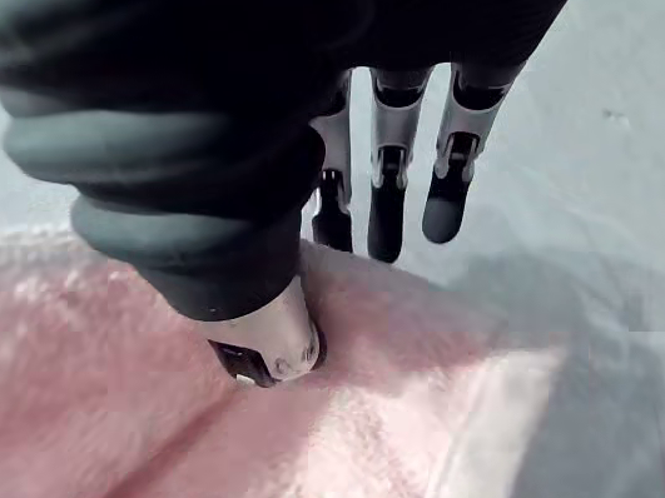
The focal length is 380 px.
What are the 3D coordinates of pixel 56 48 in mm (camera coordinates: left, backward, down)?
(29, -39, -21)

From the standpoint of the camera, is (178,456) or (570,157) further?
(570,157)

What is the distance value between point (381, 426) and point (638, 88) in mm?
458

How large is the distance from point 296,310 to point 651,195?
40.1 centimetres

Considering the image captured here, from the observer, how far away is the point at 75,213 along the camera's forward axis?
0.062 metres

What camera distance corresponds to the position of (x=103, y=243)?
0.060 metres

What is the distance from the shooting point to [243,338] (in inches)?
3.40

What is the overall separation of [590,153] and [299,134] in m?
0.342

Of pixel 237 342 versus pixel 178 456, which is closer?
pixel 237 342

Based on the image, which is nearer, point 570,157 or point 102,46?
point 102,46

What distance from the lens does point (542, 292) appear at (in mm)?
242

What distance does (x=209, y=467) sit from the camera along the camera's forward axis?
0.140 metres

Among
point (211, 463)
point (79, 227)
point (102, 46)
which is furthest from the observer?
point (211, 463)

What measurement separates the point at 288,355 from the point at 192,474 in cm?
7.5

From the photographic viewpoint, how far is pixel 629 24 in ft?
1.414

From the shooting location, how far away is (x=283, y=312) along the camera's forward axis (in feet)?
0.290

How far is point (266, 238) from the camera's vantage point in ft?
0.214

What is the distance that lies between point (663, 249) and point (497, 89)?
33.0 centimetres

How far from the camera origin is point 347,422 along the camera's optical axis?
0.152m

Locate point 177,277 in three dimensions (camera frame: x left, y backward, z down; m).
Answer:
(0.027, -0.066, 0.005)

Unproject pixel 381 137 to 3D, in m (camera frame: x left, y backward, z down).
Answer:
(-0.019, -0.142, -0.043)

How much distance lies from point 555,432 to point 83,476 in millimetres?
231

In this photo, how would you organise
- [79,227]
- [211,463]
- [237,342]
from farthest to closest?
[211,463], [237,342], [79,227]
